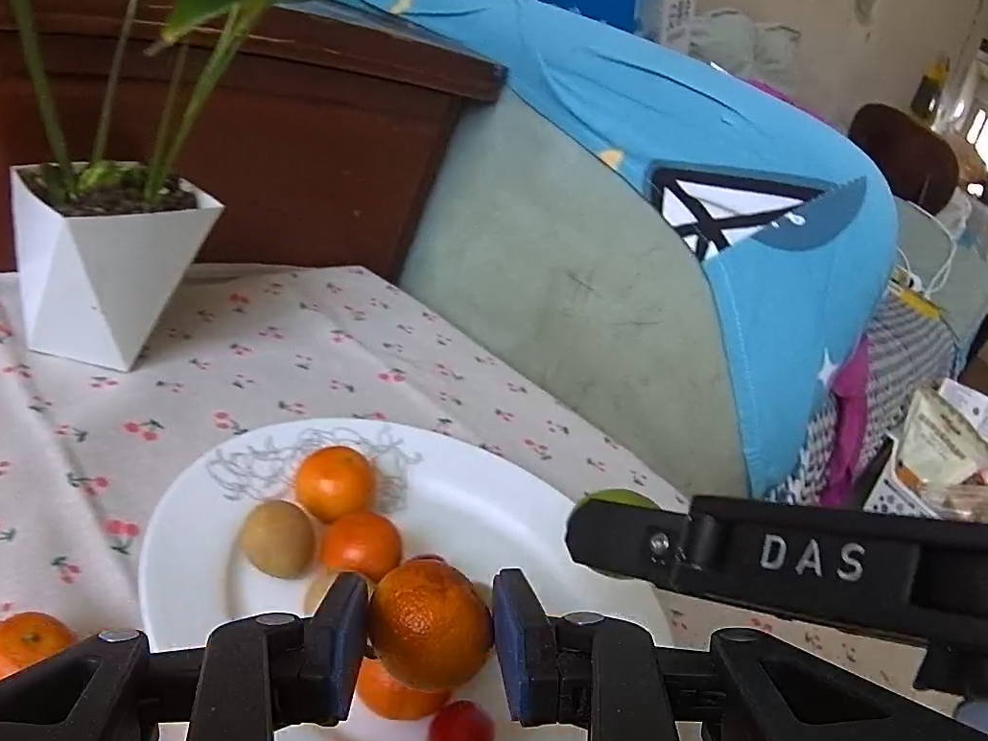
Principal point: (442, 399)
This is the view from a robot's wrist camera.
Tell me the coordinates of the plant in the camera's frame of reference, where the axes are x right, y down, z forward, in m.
(-0.145, -0.064, 0.294)

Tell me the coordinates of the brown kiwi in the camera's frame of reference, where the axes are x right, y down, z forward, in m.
(-0.055, 0.042, 0.239)

